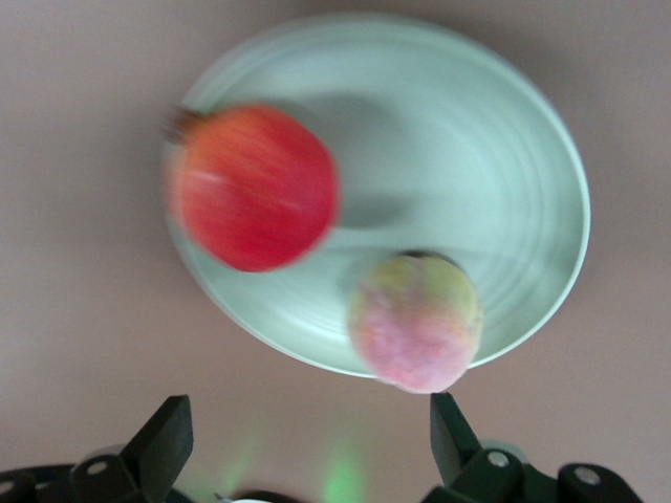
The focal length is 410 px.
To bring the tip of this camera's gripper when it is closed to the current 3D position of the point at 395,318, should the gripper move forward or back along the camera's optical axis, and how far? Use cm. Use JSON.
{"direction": "forward", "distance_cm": 4.6}

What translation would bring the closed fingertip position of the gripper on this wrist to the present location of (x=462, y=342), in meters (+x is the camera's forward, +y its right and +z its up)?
(0.048, 0.076, 0.013)

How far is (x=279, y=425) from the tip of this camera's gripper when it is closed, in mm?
278

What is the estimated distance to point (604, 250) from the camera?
223 mm

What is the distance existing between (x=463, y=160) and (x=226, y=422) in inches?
14.59

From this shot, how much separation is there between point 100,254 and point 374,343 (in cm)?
22.9

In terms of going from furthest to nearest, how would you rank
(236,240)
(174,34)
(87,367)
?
(87,367) > (174,34) > (236,240)

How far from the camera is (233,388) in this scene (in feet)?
1.27

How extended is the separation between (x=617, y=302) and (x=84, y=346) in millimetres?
452

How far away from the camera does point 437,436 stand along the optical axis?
0.451 ft

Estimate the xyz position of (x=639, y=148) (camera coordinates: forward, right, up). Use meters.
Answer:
(0.188, 0.141, 0.049)

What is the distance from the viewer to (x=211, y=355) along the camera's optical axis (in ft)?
1.19

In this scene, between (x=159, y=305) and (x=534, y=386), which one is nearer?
(x=534, y=386)

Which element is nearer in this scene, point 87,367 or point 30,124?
point 30,124

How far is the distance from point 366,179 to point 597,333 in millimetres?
180

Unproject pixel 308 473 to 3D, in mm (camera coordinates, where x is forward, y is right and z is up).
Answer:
(463, -34, -253)

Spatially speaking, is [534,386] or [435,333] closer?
[435,333]

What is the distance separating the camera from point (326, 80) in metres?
0.19

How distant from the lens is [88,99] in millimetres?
233

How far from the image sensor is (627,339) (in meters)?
0.26

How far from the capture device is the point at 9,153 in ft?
0.88

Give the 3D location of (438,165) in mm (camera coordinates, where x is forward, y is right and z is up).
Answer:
(207, 51, 45)

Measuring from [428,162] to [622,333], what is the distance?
0.562ft

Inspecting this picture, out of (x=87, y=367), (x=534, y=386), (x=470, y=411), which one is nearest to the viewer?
(x=534, y=386)

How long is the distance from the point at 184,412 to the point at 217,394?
278 millimetres

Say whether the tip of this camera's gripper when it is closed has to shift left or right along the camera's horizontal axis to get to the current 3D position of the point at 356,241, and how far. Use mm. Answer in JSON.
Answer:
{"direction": "right", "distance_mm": 22}

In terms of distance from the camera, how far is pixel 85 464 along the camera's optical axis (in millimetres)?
103
